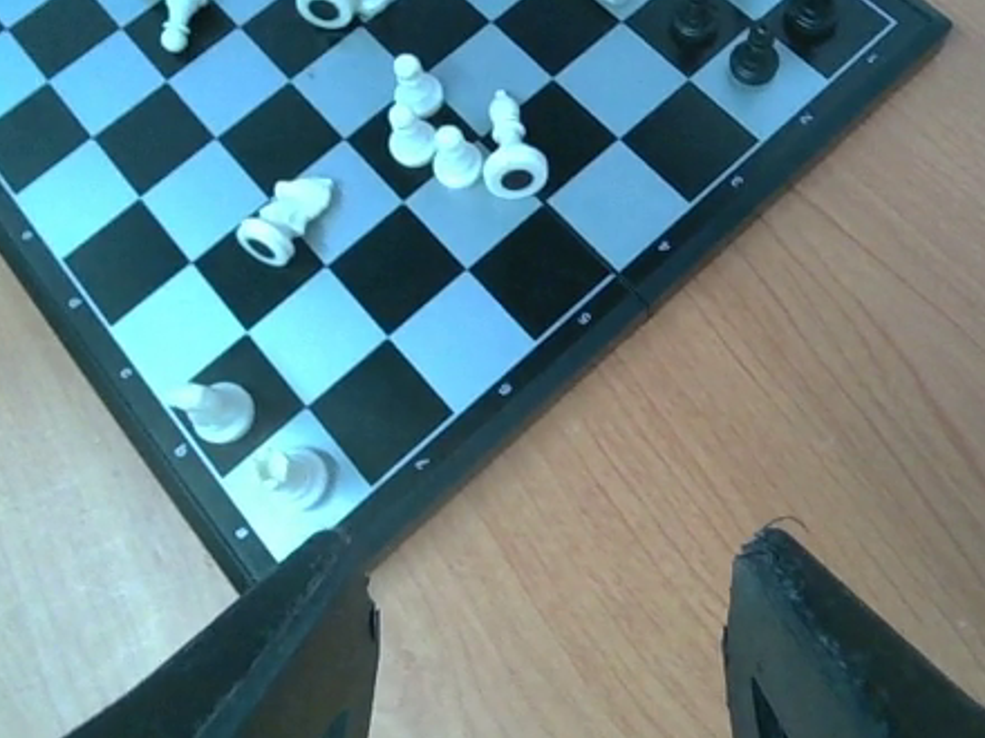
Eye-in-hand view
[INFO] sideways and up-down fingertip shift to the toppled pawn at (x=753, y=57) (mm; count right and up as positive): (63, 11)
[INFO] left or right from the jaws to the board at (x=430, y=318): left
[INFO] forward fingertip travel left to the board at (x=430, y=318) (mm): 162
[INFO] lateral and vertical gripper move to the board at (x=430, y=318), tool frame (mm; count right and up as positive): (-37, -58)
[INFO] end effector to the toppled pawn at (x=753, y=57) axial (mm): 209
